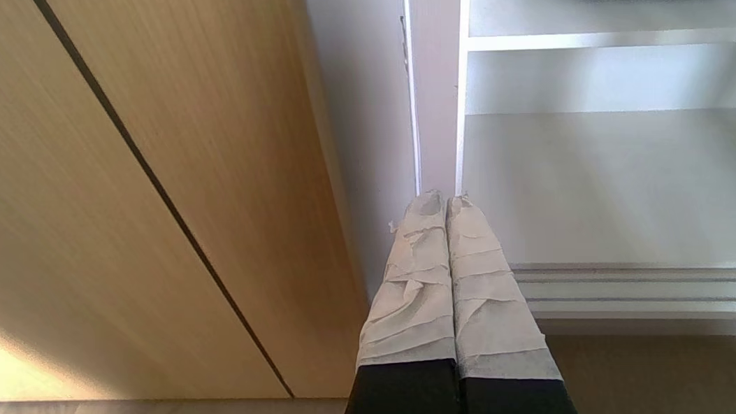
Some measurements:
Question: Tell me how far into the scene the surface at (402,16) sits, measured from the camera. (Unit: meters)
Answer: Around 0.417 m.

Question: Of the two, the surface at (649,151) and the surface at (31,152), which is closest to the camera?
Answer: The surface at (31,152).

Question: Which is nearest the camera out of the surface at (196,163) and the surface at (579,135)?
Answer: The surface at (196,163).

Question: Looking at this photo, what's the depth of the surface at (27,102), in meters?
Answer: Around 0.349 m.

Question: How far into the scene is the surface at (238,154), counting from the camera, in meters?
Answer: Around 0.375 m.

